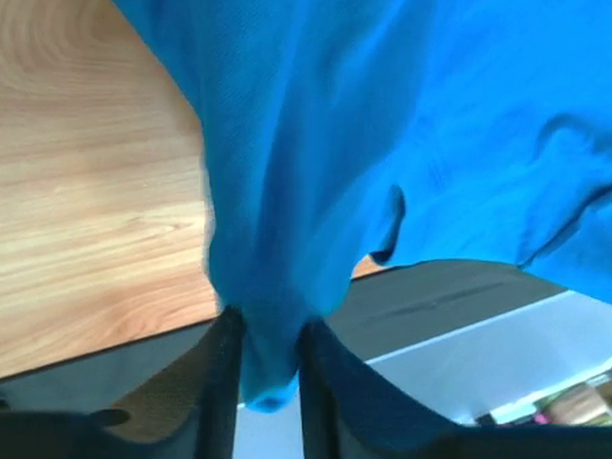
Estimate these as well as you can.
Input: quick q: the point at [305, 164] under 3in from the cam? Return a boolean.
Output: False
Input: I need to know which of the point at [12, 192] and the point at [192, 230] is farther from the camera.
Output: Comparing the point at [192, 230] and the point at [12, 192], the more distant object is the point at [192, 230].
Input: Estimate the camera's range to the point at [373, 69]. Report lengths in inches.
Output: The camera's distance to the point at [373, 69] comes out to 6.4in.
